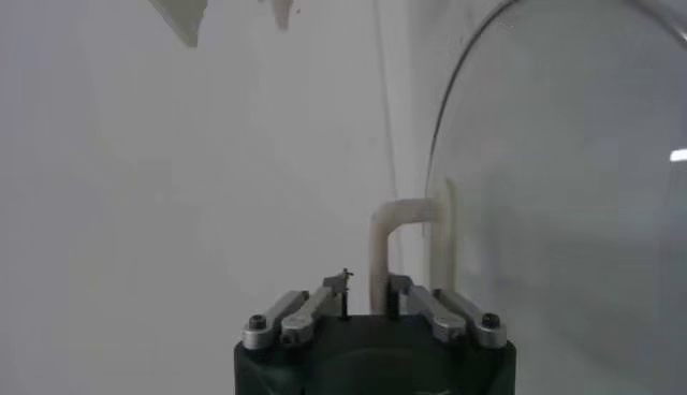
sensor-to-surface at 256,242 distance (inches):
21.1
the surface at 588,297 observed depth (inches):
6.2
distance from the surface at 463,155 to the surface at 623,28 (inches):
6.1
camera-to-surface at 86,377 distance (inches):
19.7
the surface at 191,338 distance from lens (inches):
20.4
